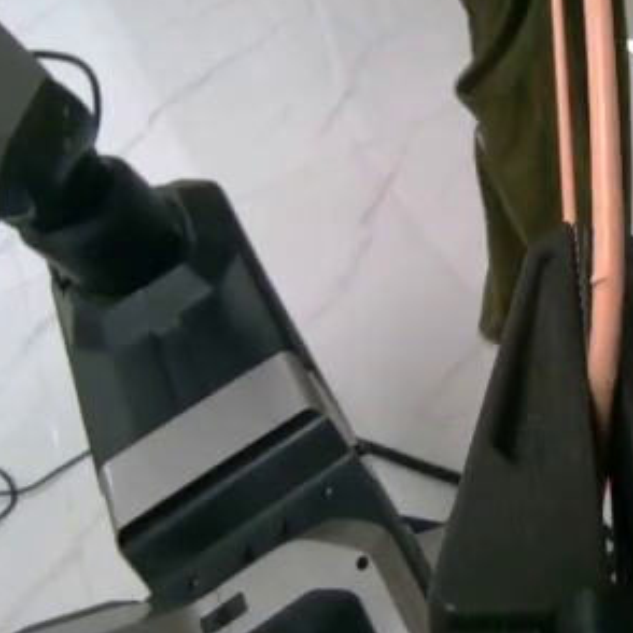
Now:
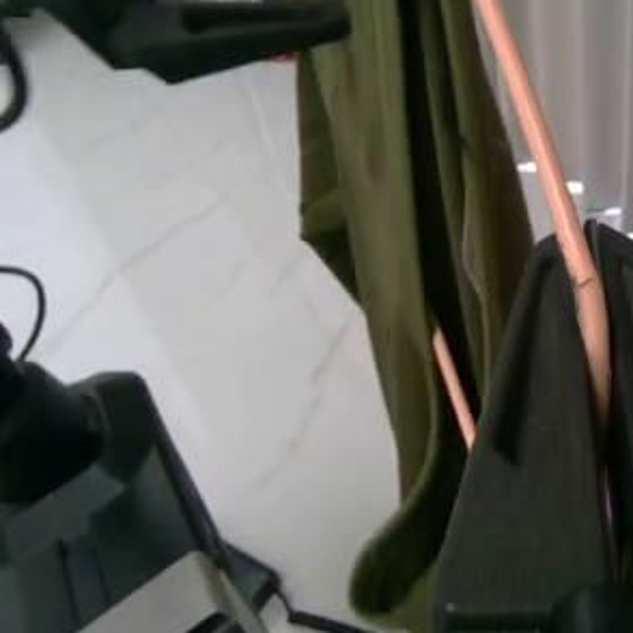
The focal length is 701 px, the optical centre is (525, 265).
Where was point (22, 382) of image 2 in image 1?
[110, 175]
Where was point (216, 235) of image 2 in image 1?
[263, 72]
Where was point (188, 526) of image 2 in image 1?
[276, 329]
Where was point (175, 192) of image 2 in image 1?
[220, 25]
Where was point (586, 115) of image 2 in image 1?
out of view
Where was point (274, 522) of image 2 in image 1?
[324, 353]
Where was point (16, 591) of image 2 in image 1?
[114, 376]
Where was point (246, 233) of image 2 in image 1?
[293, 72]
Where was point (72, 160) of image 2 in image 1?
out of view
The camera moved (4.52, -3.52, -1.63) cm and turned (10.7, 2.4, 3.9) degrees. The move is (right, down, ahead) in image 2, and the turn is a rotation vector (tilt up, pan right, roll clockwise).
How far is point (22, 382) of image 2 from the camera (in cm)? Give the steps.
Match in image 1: (110, 175)
Lens distortion: too large to triangulate
Depth by eye ≈ 47.0 cm
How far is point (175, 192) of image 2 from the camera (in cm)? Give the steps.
Match in image 1: (220, 25)
Lens distortion: small
With the camera's turn undone = (220, 25) rotated by (-10.7, -2.4, -3.9) degrees = (187, 182)
Shift in x = 187 - 175 = 12 px
Pixels from centre = 187 - 525 = -338 px
Depth = (focal length · move right - pixels from centre · move ahead) / shift = (701 · 4.52 - (-338) · (-1.63)) / 12 = (3168.52 - 550.94) / 12 = 2617.58 / 12 = 218.1 cm
